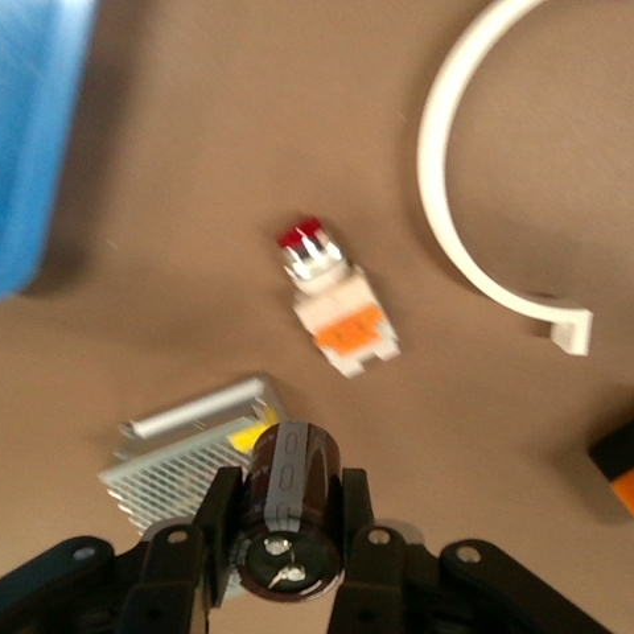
1. Width of the capacitor at (289, 542) please. Report lengths in cm.
approximately 2.6 centimetres
2. how big is the capacitor at (289, 542) lengthwise
Report lengths in cm.
approximately 5.0 centimetres
3. What depth does the camera see the capacitor at (289, 542) at in cm?
approximately 12.4 centimetres
